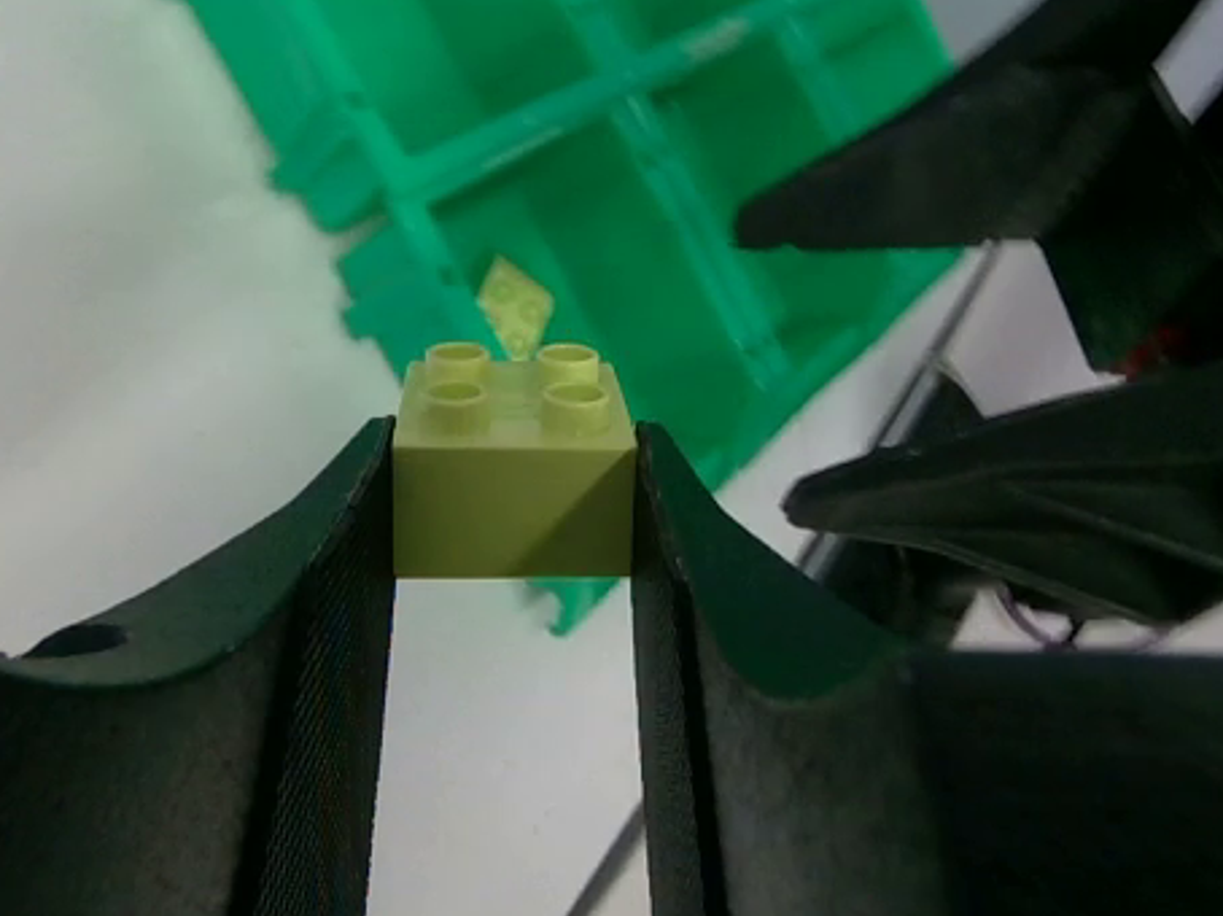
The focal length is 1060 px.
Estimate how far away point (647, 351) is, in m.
0.463
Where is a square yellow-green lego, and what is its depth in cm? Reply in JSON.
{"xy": [515, 453], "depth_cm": 13.1}
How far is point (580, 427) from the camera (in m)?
0.136
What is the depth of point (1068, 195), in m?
0.235
